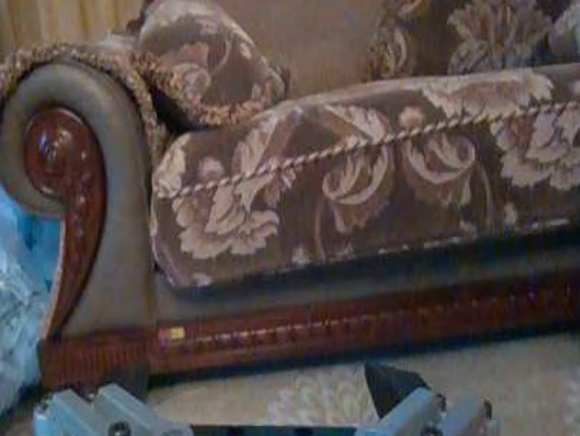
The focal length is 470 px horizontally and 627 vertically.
1. Say the depth of the spot at (211, 253).
About 87.1 centimetres from the camera.
2. By how much does the camera's distance to the spot at (549, 42) exceed its distance to the spot at (537, 370)?
The spot at (549, 42) is farther by 36.2 centimetres.
3. Estimate depth: the spot at (232, 139).
About 89.6 centimetres.
4. For this image, determine the depth of the spot at (557, 237).
Maybe 104.6 centimetres.
